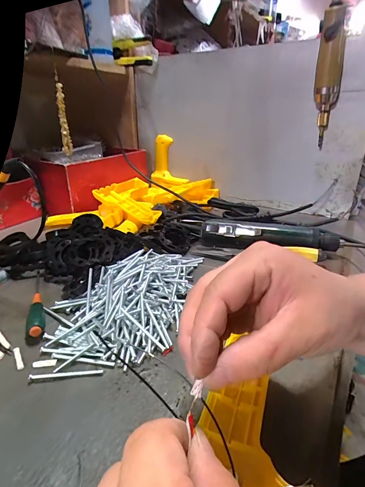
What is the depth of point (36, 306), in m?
0.337
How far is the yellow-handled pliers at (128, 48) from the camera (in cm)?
68.6
